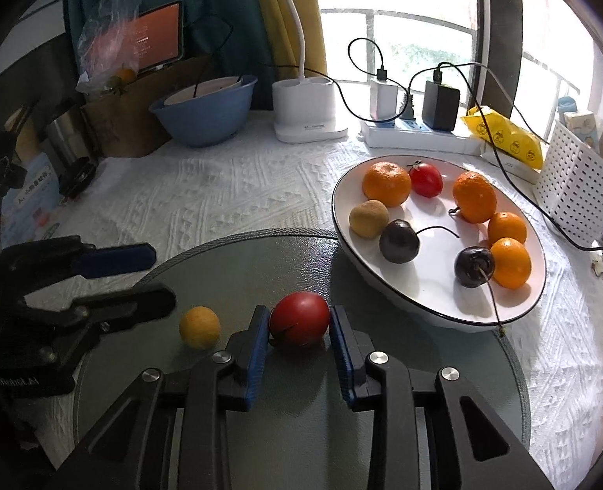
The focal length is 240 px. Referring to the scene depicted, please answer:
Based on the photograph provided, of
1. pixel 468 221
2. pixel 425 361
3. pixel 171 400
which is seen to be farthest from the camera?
pixel 468 221

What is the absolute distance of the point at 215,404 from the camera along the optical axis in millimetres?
56

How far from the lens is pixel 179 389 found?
0.06m

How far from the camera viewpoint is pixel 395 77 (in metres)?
1.44

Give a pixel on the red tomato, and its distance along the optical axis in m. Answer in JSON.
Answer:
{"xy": [299, 325], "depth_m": 0.108}

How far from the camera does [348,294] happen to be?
0.480 ft

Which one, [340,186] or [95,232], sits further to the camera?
[95,232]

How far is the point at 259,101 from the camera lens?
0.39 meters

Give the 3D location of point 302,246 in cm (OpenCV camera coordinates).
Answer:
(0.1, 0.1, 17.6)

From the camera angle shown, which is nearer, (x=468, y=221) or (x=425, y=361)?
(x=425, y=361)

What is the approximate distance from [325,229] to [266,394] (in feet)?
0.42

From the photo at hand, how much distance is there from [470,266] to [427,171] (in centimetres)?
10.3

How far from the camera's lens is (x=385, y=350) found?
0.12m

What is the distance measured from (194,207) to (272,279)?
0.404 feet

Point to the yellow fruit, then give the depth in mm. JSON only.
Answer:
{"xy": [199, 326], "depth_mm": 116}

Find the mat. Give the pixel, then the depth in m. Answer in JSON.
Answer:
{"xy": [286, 415], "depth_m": 0.100}

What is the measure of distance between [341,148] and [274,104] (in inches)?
4.95

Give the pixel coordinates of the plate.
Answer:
(439,310)

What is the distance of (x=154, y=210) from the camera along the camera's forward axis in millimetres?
224

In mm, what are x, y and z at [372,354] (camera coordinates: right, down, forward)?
(26, 40, 78)

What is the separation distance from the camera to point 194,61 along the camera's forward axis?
0.32 m
